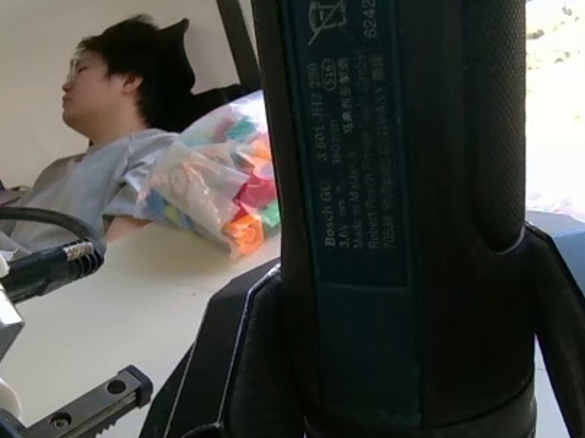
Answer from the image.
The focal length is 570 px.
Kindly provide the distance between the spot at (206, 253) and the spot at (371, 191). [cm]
51.9 centimetres
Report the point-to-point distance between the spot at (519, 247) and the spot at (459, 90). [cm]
2.3 centimetres
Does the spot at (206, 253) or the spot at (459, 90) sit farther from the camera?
The spot at (206, 253)
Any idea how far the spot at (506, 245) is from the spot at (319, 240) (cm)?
2.4 centimetres
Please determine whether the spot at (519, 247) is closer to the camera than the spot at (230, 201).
Yes
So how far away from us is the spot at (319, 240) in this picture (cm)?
7.3 centimetres
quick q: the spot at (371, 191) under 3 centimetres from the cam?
No
